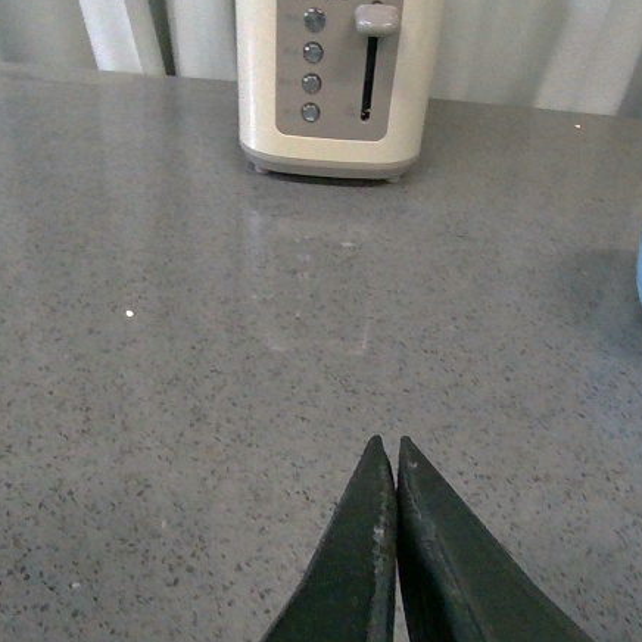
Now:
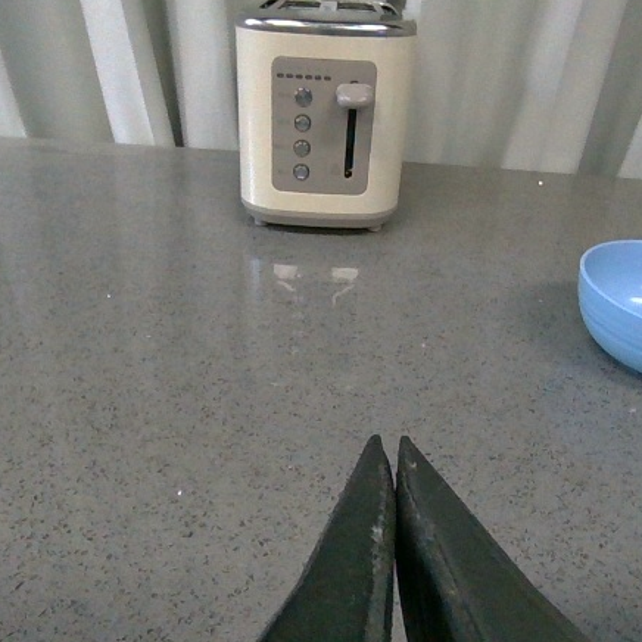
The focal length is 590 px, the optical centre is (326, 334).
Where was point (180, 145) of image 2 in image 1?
[171, 73]
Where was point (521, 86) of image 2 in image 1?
[563, 10]
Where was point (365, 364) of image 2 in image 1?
[385, 351]
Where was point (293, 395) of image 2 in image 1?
[300, 392]
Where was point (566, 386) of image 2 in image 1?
[619, 383]
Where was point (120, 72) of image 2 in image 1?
out of view
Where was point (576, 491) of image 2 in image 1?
[639, 525]
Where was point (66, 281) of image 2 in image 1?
[37, 241]
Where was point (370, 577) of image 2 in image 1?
on the gripper
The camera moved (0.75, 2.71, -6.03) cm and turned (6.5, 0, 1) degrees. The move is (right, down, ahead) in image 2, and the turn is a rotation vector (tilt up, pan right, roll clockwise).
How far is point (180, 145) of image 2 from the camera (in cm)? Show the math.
In image 1: (171, 73)
Lens distortion: small
Without the rotation = (171, 73) rotated by (-6.5, 0, -1) degrees = (174, 152)
Disparity in y = 152 - 145 = 7 px, too small to triangulate
Estimated depth: about 81.2 cm
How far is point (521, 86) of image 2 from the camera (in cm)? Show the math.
In image 1: (563, 10)
Lens distortion: small
Without the rotation = (563, 10) rotated by (-6.5, 0, -1) degrees = (546, 89)
Disparity in x = 546 - 521 = 25 px
Pixels from centre = 546 - 326 = 220 px
Depth = (focal length * move right - pixels from centre * move ahead) / disparity = (590 * 0.75 - 220 * (-6.03)) / 25 = (442.5 - (-1326.6)) / 25 = 1769.1 / 25 = 70.8 cm
